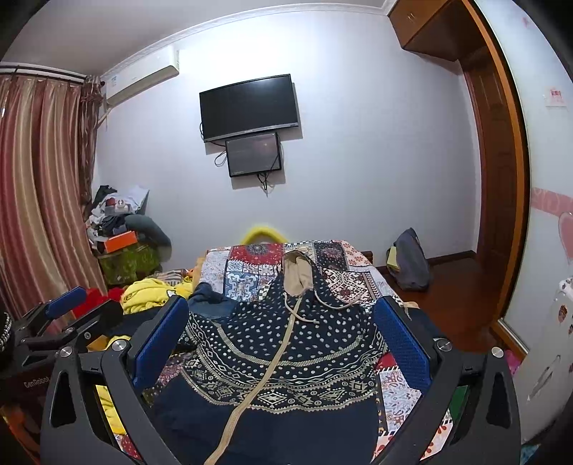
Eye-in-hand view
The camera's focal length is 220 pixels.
i need the depth for the point at (x=347, y=267)
Depth: 0.87 m.
i need the depth for the point at (x=386, y=327)
Depth: 0.10 m.
i need the depth for the point at (x=336, y=111)
Depth: 1.42 m.
